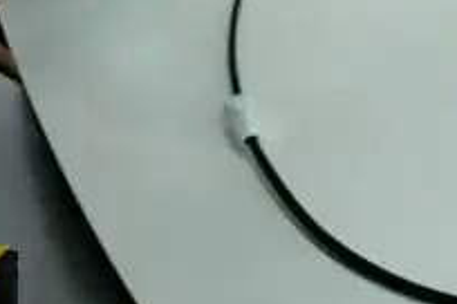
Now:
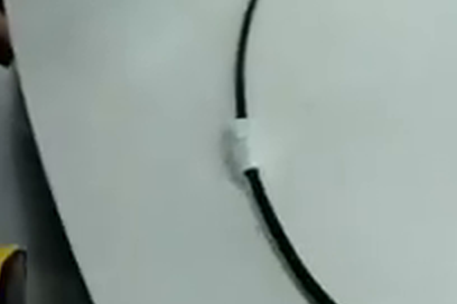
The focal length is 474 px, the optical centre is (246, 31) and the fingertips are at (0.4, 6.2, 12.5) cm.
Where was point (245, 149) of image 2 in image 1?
[244, 120]
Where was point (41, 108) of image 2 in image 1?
[50, 115]
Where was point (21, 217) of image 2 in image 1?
[42, 220]
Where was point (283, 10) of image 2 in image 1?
[267, 8]
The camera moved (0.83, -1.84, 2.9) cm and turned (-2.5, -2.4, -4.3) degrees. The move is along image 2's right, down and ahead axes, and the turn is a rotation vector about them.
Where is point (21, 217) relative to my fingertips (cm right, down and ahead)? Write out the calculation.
Same point in image 1: (42, 220)
Lens distortion: too large to triangulate
Depth by eye: about 25.8 cm
Right of the camera: about -14.2 cm
Down from the camera: about 11.8 cm
Offset = (right, down, depth) - fingertips = (-14.2, 11.8, 25.8) - (0.4, 6.2, 12.5) = (-14.6, 5.6, 13.3) cm
Between the fingers? no
